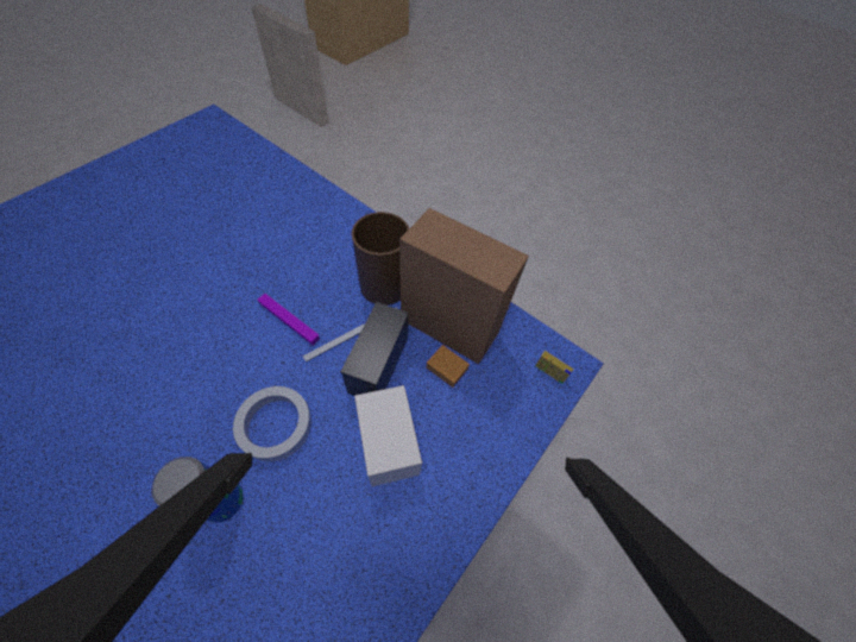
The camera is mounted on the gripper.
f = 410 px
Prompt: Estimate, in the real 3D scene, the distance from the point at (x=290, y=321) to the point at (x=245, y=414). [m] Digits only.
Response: 0.166

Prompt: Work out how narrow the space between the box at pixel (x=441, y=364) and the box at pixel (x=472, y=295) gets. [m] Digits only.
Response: 0.011

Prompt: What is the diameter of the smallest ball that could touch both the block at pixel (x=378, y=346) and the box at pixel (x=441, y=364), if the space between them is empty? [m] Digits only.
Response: 0.046

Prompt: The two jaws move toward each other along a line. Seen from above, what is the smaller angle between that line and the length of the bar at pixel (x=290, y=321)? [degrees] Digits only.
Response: 37

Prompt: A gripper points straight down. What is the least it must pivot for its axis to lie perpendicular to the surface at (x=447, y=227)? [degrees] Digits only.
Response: 0

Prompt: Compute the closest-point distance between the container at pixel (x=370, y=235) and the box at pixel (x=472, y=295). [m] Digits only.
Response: 0.021

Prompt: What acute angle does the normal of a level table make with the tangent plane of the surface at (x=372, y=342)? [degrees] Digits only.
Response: 90

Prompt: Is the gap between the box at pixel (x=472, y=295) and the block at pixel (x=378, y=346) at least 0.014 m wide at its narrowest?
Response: Yes.

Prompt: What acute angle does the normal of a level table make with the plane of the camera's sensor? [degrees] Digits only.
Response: 58

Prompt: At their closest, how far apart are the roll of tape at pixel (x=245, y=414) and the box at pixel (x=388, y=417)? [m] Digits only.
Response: 0.071

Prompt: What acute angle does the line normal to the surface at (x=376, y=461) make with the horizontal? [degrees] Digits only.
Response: 90

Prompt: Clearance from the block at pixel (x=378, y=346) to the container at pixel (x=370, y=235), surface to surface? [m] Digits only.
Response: 0.047

